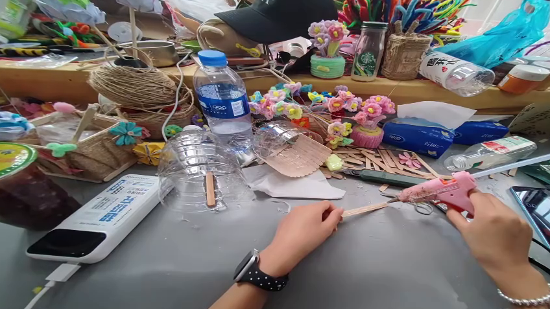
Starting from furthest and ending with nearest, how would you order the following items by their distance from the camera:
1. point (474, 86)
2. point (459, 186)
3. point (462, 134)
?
point (462, 134) > point (474, 86) > point (459, 186)

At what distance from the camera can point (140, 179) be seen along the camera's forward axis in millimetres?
364

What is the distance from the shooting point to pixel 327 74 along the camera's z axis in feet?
1.327

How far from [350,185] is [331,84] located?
27.8 cm

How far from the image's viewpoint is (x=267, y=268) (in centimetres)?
20.4

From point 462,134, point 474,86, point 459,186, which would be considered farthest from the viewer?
point 462,134

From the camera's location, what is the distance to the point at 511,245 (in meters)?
0.156

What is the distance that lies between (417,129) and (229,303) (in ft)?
1.458

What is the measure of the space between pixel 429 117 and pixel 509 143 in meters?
0.172

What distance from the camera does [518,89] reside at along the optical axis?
12.39 inches

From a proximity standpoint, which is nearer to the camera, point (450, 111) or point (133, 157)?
point (450, 111)

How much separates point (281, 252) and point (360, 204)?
15.8cm

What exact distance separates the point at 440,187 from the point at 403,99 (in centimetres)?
28.9

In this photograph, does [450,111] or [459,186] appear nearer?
[459,186]

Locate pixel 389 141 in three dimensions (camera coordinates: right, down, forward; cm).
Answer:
(25.5, -4.0, 41.8)

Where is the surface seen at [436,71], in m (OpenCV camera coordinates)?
(0.317, -0.222, 0.351)

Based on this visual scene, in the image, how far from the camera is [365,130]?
399mm

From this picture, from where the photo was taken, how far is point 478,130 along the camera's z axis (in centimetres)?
36.9

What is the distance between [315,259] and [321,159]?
210 mm

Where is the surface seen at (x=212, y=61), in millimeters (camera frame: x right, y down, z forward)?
(-72, -152, 285)

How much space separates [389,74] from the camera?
1.331 feet

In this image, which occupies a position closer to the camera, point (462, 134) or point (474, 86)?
point (474, 86)

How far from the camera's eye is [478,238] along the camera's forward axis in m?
0.173
